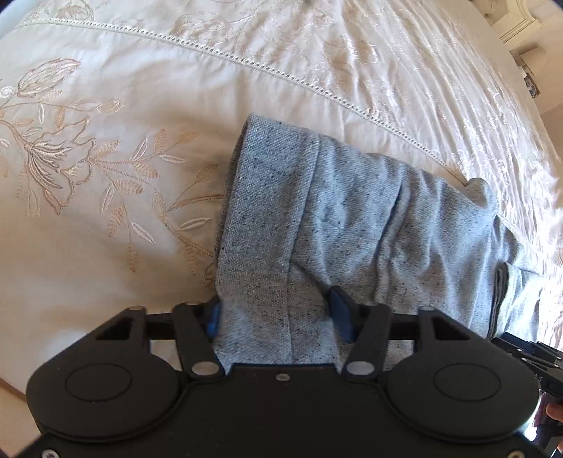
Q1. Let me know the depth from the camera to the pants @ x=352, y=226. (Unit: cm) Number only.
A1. 14.9

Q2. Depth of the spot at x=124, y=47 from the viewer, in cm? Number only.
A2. 13.6

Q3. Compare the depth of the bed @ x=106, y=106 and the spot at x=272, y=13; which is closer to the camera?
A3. bed @ x=106, y=106

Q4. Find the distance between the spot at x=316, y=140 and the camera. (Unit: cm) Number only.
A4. 13.2

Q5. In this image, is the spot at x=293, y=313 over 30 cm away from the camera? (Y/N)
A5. N.

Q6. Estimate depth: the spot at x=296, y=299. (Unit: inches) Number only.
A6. 5.1

